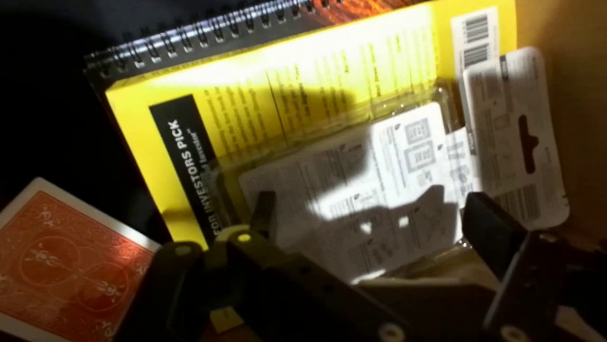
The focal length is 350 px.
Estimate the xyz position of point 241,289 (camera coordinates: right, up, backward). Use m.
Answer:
(-0.022, -0.040, -0.117)

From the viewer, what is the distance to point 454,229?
0.206 meters

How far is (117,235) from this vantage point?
20.1cm

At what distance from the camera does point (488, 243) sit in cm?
13.9

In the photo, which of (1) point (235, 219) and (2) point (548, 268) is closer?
(2) point (548, 268)

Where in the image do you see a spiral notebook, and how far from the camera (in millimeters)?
[199,44], 190 millimeters

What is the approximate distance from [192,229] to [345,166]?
0.086m

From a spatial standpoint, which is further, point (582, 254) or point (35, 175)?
point (35, 175)

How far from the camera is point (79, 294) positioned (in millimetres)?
182

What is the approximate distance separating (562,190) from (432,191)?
0.241ft

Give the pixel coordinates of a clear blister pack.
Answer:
(327, 189)

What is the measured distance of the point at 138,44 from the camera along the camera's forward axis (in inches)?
7.45

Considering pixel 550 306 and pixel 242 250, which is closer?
pixel 550 306

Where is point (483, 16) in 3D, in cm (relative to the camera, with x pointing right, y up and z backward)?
(9.1, 7.9, -17.8)

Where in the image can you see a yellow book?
(189,133)

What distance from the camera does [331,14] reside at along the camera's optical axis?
19.2 cm

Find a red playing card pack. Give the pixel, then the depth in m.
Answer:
[70,265], 0.184 m

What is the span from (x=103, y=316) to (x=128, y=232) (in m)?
0.046

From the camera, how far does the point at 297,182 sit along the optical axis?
177 millimetres

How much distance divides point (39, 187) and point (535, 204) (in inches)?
10.84

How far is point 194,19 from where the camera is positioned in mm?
188
